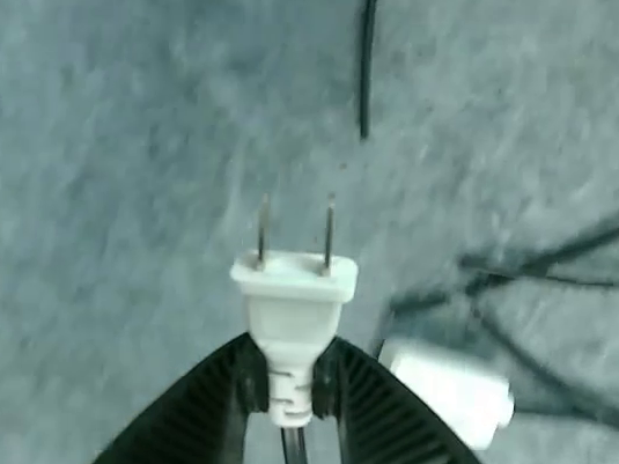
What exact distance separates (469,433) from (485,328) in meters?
0.042

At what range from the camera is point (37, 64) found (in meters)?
0.188

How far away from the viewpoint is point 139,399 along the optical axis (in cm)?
20.4

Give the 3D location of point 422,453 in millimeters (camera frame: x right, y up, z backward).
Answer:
(19, -37, -87)

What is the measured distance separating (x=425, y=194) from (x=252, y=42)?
0.085 metres

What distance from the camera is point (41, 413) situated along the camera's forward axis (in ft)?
0.662

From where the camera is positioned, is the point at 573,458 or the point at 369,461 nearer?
the point at 369,461

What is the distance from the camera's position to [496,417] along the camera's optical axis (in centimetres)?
19.5

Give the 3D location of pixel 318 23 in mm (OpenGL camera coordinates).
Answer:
(3, 75, -191)

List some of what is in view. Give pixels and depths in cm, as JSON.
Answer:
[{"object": "plug", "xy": [292, 286], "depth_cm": 10.9}]

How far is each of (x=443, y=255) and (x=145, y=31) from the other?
0.137 metres

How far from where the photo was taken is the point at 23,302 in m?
0.197

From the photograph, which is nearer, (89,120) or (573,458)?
(89,120)

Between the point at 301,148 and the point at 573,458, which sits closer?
the point at 301,148

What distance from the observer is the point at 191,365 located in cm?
20.4

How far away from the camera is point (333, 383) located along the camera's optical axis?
0.112m

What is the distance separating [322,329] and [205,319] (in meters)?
0.100

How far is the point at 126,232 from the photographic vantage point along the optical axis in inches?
7.76
